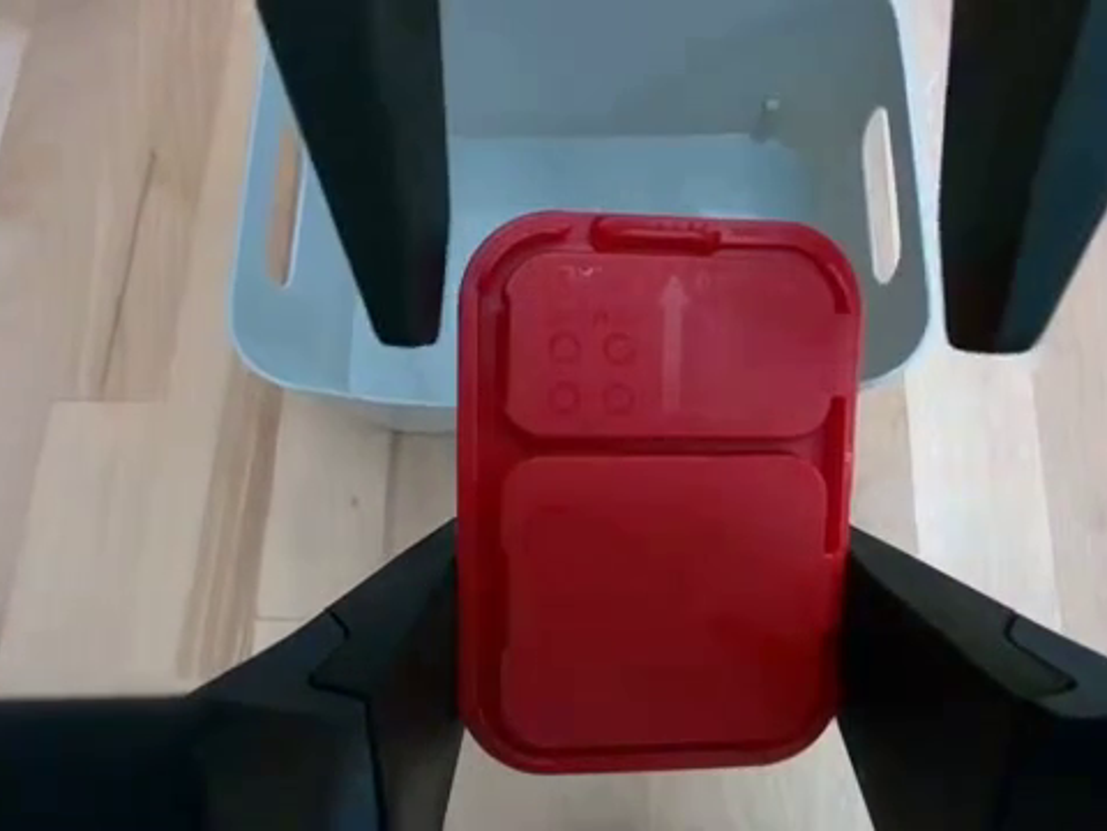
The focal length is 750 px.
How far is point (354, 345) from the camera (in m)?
0.29
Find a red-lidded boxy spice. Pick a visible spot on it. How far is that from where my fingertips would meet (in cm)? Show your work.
Where the fingertips would meet: pixel (652, 547), depth ~ 10.9 cm
Red-lidded boxy spice: pixel (649, 483), depth ~ 8.3 cm
Ahead = object depth - fingertip depth = 8.3 - 10.9 = -2.6 cm
Right of the fingertips ~ -0.3 cm
Down from the fingertips ~ -1.1 cm
Straight-line distance = sqrt(ahead**2 + right**2 + down**2) = sqrt((-2.6)**2 + (-0.3)**2 + (-1.1)**2) = 2.8 cm
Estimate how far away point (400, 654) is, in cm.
6.6
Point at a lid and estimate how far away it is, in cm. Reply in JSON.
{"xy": [483, 624], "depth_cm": 8.3}
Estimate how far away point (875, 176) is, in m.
0.24
